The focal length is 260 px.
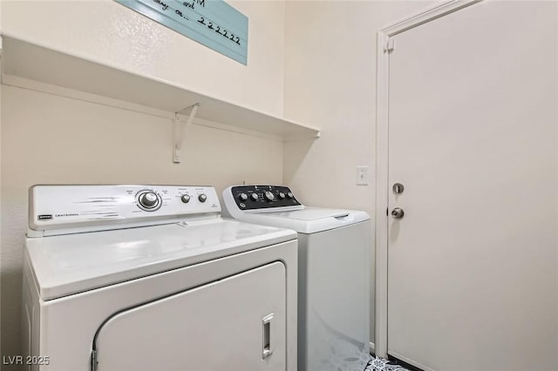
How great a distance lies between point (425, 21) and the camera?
1.52m

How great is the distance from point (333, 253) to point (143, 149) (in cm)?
115

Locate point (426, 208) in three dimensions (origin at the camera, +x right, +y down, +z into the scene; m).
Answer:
(0.87, 0.14, 1.51)

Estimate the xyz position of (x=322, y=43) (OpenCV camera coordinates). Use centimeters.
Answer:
(34, -111, 202)

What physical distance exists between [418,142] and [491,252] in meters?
0.69

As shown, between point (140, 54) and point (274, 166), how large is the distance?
1207 mm

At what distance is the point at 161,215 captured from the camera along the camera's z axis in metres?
1.13

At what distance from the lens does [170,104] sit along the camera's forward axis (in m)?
1.39

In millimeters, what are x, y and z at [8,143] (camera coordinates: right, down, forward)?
(-1089, -170, 1033)

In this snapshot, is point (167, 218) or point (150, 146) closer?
point (167, 218)

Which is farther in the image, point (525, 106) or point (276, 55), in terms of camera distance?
point (276, 55)

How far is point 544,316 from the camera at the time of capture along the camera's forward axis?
118 cm

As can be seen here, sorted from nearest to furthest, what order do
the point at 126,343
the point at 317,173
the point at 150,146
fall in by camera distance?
1. the point at 126,343
2. the point at 150,146
3. the point at 317,173

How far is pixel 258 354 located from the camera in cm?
85

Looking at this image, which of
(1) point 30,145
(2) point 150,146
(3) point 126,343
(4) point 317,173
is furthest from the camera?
(4) point 317,173

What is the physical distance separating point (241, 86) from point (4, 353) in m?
1.87

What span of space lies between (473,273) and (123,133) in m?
1.98

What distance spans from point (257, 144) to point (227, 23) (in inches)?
34.4

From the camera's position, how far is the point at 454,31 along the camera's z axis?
1424 millimetres

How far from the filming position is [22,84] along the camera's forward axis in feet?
3.46

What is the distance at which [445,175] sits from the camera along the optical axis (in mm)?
1444

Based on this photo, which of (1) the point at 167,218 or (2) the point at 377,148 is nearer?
(1) the point at 167,218

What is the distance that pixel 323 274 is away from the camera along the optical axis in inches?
45.2
